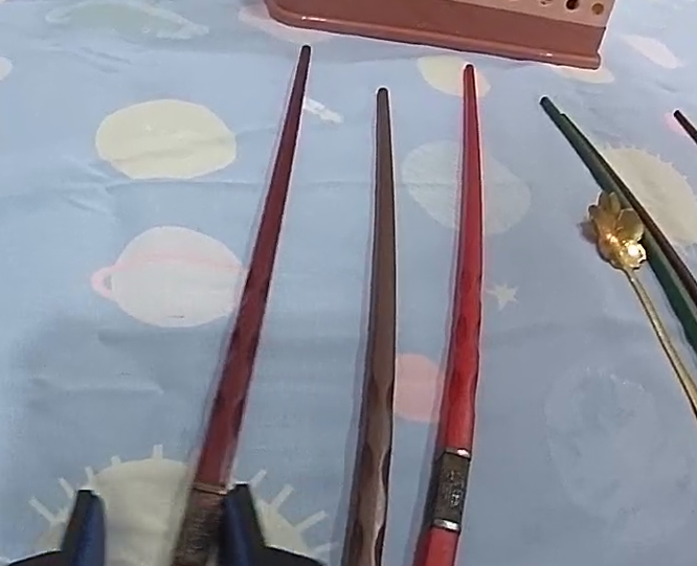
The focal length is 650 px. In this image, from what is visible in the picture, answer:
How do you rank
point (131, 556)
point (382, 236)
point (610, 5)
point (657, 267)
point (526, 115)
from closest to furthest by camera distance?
point (131, 556) < point (382, 236) < point (657, 267) < point (526, 115) < point (610, 5)

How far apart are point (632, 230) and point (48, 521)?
0.679 ft

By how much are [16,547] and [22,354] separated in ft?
0.161

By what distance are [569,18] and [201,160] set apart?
0.224 m

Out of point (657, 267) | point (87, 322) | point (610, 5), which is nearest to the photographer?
point (87, 322)

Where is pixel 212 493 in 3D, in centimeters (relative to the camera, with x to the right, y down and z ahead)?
(-2.7, 4.3, 12.5)

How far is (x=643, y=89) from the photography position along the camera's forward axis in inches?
12.99

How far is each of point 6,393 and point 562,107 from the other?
10.34 inches

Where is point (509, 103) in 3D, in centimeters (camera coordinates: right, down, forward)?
(7.5, -7.9, 27.4)

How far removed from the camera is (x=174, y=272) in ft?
0.540

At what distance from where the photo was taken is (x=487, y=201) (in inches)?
8.57

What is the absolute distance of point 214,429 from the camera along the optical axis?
0.135m

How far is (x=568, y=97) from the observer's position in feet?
0.970

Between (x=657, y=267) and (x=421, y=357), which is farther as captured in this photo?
(x=657, y=267)

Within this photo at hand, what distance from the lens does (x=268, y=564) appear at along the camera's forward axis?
9.1 cm

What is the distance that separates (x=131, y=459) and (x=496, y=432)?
0.087m

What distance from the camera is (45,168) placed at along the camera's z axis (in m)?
0.182

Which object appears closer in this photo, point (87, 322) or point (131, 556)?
point (131, 556)

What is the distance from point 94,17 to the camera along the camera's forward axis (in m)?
0.254

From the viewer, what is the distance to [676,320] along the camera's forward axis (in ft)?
0.671

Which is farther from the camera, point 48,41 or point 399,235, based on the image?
point 48,41

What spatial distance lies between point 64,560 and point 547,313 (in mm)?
151

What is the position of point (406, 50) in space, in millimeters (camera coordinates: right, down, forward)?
(31, -106, 286)
